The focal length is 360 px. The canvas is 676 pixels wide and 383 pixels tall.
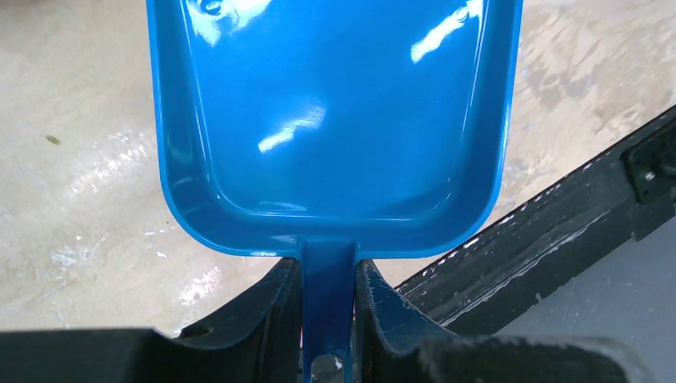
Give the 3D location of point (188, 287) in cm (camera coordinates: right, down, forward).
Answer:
(-12.5, 8.0, 30.6)

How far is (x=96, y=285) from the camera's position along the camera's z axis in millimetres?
287

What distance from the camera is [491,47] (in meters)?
0.124

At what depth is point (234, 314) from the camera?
0.271ft

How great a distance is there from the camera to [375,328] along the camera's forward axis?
7.2cm

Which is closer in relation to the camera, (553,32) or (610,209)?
(553,32)

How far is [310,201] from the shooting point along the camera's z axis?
0.468 feet

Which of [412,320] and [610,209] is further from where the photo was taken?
[610,209]

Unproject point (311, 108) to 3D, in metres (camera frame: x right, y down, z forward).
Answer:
(-0.010, -0.030, 0.133)

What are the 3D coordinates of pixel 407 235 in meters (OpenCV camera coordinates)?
(0.025, 0.016, 0.133)

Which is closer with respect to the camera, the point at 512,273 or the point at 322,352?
the point at 322,352

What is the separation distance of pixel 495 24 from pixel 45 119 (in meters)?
0.294

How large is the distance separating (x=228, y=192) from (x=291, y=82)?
0.048 metres

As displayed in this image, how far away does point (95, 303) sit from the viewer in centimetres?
28.9

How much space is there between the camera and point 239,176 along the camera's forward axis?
14.1cm

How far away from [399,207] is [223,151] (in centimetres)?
7.0

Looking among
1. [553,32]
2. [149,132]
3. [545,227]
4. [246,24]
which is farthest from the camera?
[545,227]

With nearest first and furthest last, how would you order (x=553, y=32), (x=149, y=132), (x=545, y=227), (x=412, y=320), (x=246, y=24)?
(x=412, y=320) → (x=246, y=24) → (x=149, y=132) → (x=553, y=32) → (x=545, y=227)

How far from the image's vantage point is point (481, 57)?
0.127m

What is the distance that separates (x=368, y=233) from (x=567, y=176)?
0.344 metres

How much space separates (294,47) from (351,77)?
0.89 inches

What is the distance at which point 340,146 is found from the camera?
13.6 cm

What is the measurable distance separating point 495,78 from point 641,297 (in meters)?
0.484
